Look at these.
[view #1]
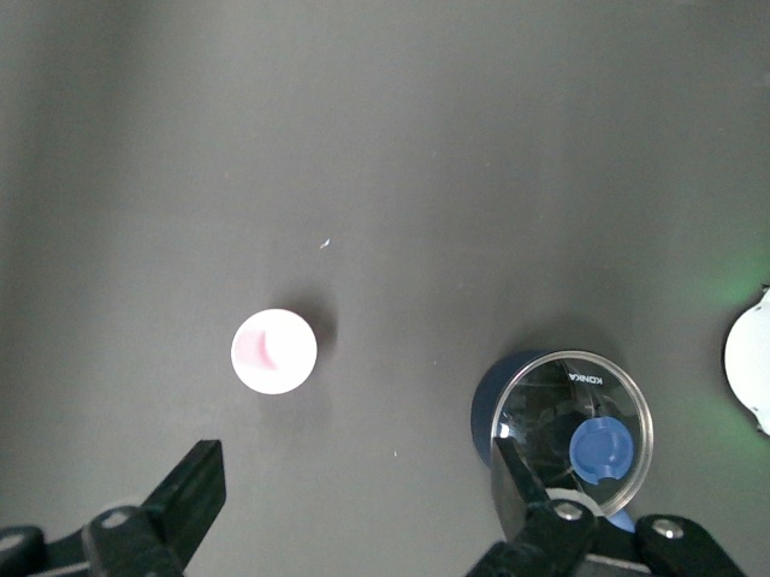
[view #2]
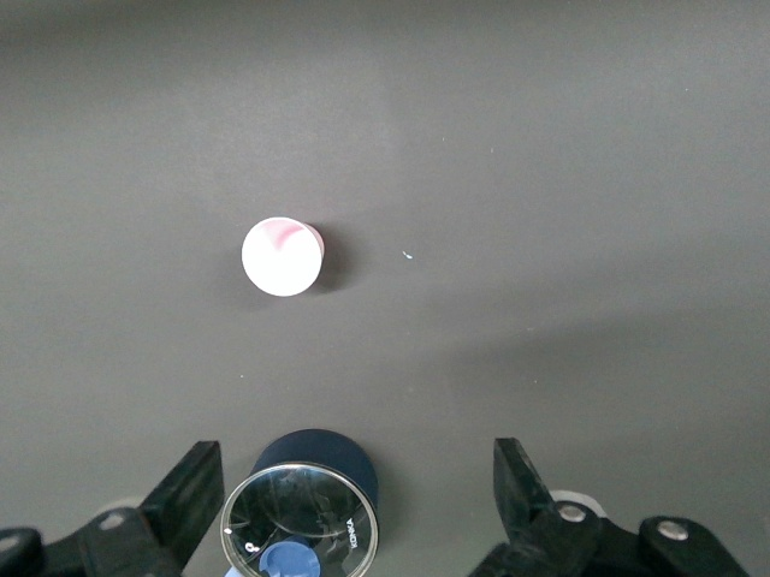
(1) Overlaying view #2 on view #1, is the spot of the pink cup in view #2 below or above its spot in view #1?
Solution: above
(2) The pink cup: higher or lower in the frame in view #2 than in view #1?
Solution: higher
